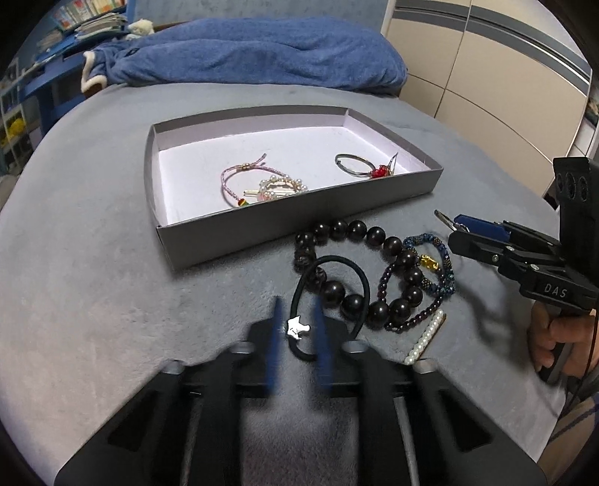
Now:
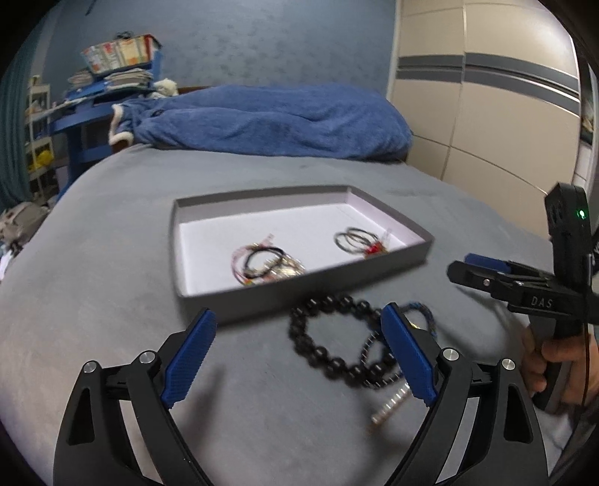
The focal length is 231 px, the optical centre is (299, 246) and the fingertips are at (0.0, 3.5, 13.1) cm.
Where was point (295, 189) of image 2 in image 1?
[287, 108]
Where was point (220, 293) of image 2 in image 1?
[207, 219]
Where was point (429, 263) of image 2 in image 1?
[435, 196]
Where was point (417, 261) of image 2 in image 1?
[424, 191]
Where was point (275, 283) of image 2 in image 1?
[273, 202]
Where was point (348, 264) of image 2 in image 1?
[356, 184]
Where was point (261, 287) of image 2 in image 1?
[257, 208]
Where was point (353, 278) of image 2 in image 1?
[361, 202]
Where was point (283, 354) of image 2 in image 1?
[290, 292]
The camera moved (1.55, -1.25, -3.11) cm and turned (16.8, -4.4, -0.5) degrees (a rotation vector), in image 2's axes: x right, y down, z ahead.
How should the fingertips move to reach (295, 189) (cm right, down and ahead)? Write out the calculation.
Match in image 1: (287, 108)
Lens distortion: too large to triangulate
Estimated depth: about 35.0 cm
Right of the camera: about -0.6 cm
Down from the camera: about -8.9 cm
Offset = (right, down, depth) - fingertips = (-0.6, -8.9, 35.0) - (0.0, 3.5, 13.1) = (-0.6, -12.4, 21.9) cm
Between the fingers? no
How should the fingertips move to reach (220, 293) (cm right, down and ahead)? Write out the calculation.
Match in image 1: (207, 219)
Lens distortion: small
With the camera's turn undone = (207, 219) rotated by (-16.8, 4.4, 0.5) degrees = (226, 286)
Disparity in y = 286 - 293 = -7 px, too small to triangulate
Estimated depth: about 14.4 cm
Right of the camera: about -5.2 cm
Down from the camera: about 3.1 cm
Offset = (right, down, depth) - fingertips = (-5.2, 3.1, 14.4) - (0.0, 3.5, 13.1) = (-5.2, -0.4, 1.3) cm
Between the fingers? no
